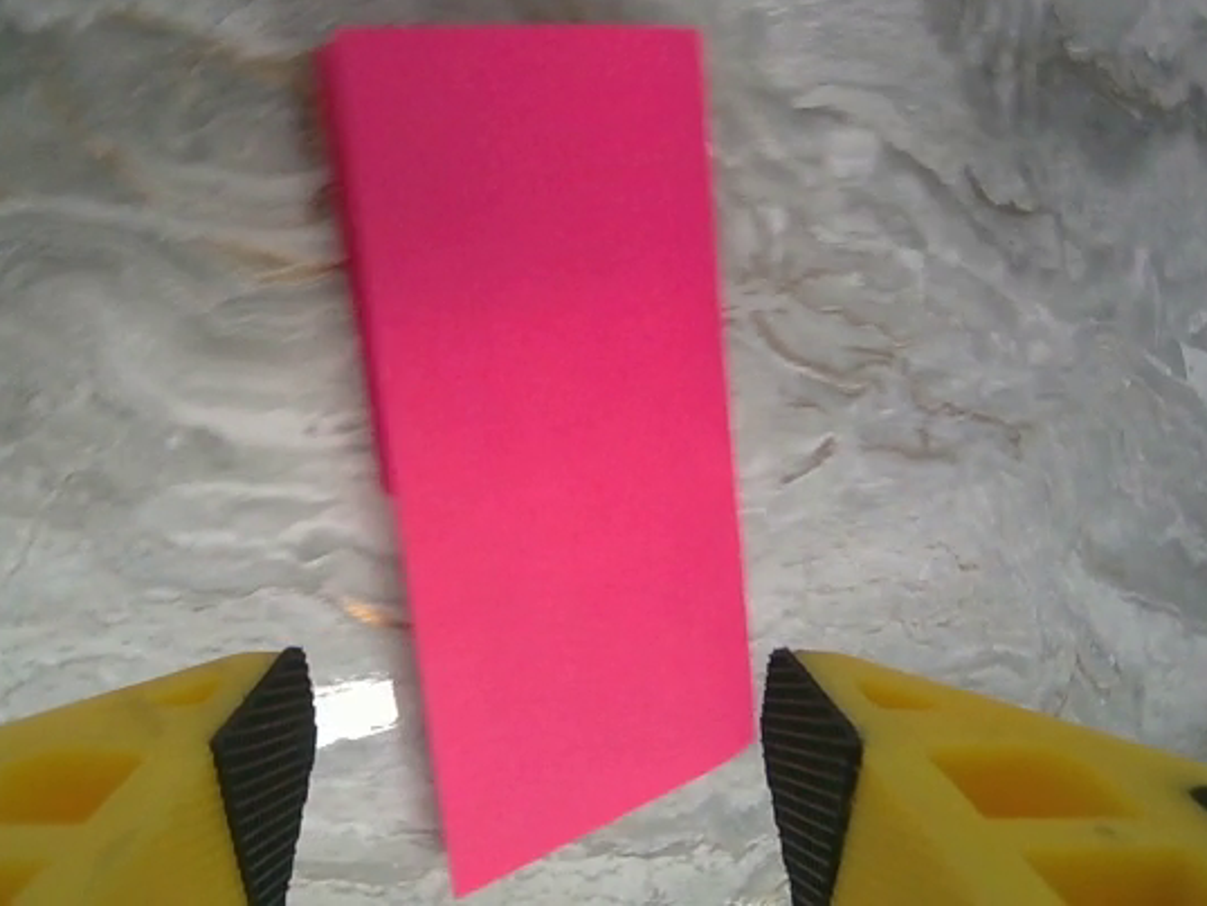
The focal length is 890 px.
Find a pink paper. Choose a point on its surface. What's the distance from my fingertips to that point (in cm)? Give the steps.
Where the fingertips would meet: at (538, 699), depth ≈ 9.3 cm
Pink paper: at (527, 203), depth ≈ 19.1 cm
Ahead = object depth − fingertip depth = 19.1 − 9.3 = 9.8 cm
Right of the fingertips ≈ -0.1 cm
Down from the fingertips ≈ -7.1 cm
Total distance = √(ahead² + right² + down²) = √(9.8² + (-0.1)² + (-7.1)²) = 12.1 cm
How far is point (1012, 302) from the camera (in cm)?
30.5
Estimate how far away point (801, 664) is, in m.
0.08
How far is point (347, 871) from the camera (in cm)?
19.7
